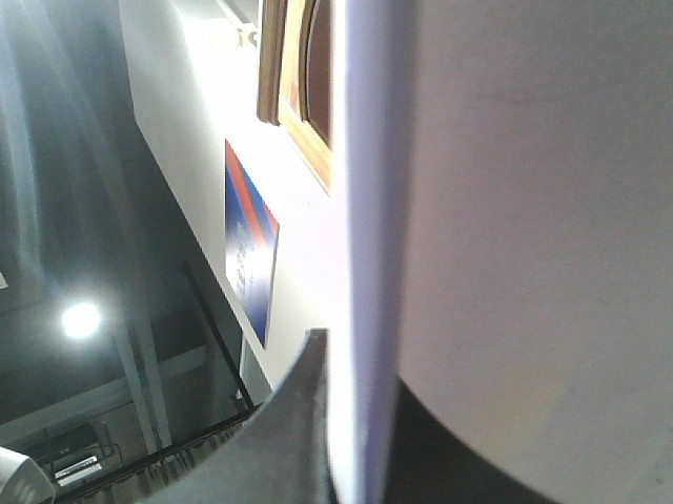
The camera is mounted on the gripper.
| depth order pixel (514, 256) vs pixel (618, 96) - farther | pixel (514, 256) |
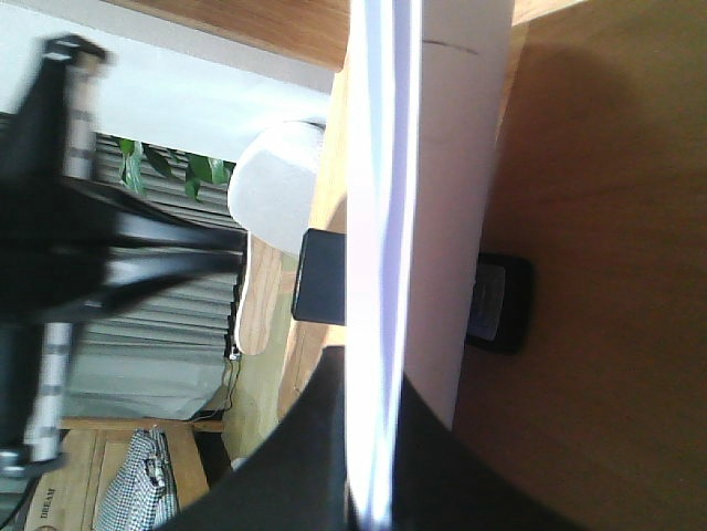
| depth order pixel (6, 195) vs pixel (570, 28) - farther | pixel (570, 28) |
